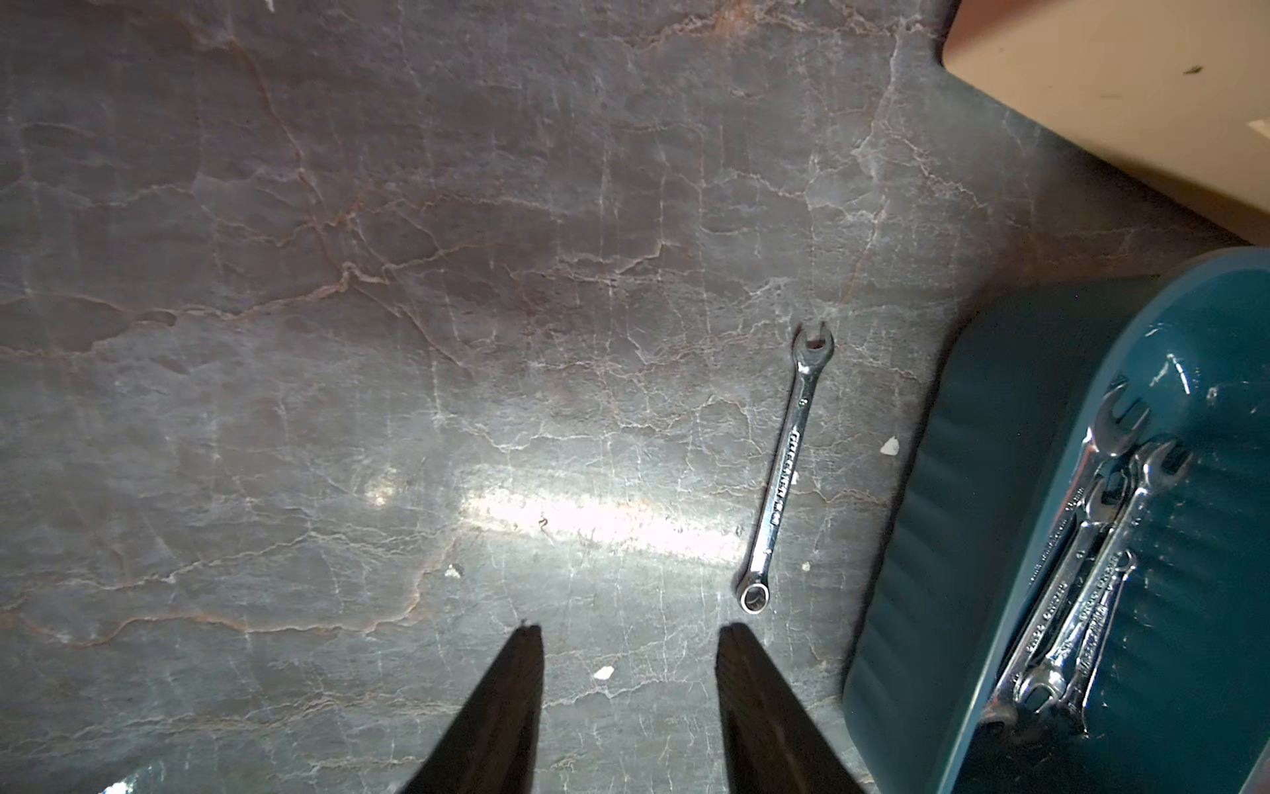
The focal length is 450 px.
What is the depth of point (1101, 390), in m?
0.13
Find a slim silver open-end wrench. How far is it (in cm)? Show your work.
Position in the image: (1100, 514)
Endpoints: (995, 721), (1104, 499)
Apparent size = √((1104 − 995)² + (721 − 499)²) = 247 px
Actual size ≈ 12.4 cm
Depth = focal length × actual size ÷ apparent size = 450 × 12.4 ÷ 247 = 22.6 cm
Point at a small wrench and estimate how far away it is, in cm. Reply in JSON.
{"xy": [1108, 434], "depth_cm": 21.3}
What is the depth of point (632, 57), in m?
0.15
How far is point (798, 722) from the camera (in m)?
0.07
